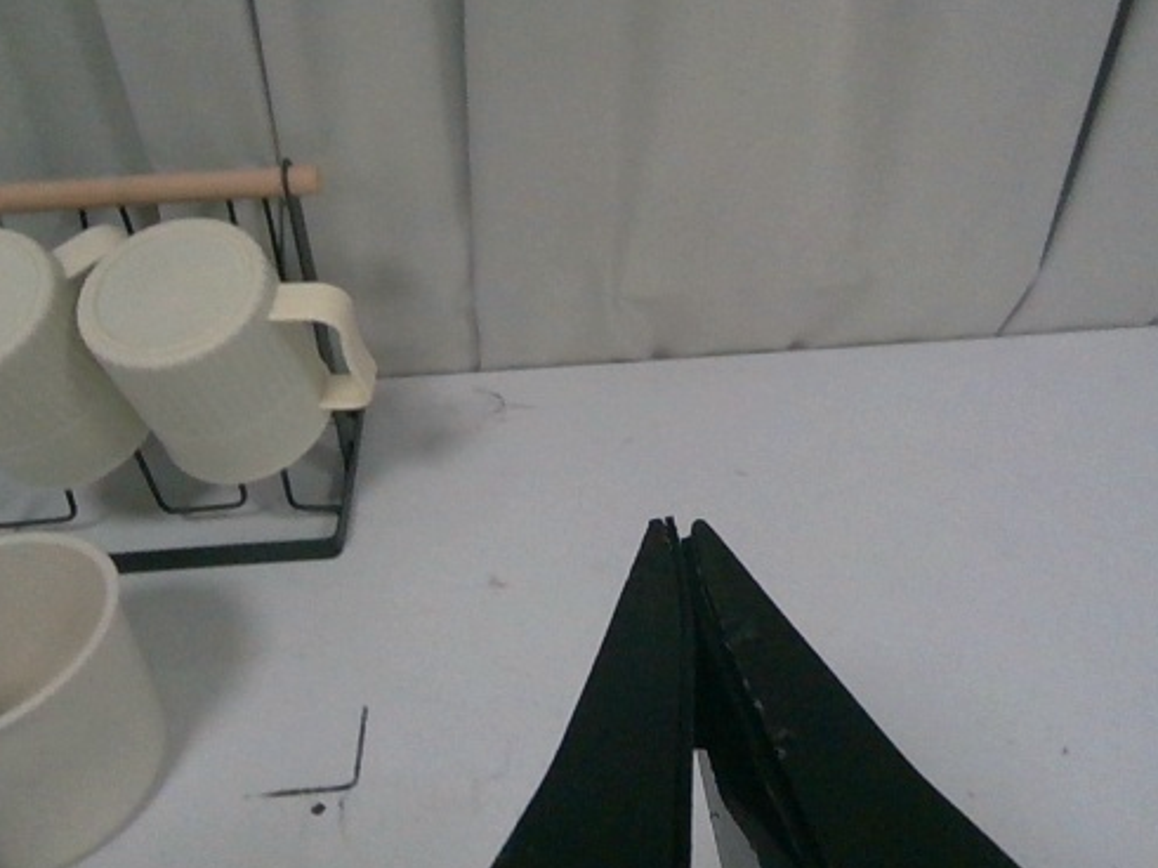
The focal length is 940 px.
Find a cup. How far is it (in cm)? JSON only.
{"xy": [189, 317], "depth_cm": 36.3}
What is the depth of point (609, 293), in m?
0.56
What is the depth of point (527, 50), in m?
0.45
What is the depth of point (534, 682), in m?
0.40
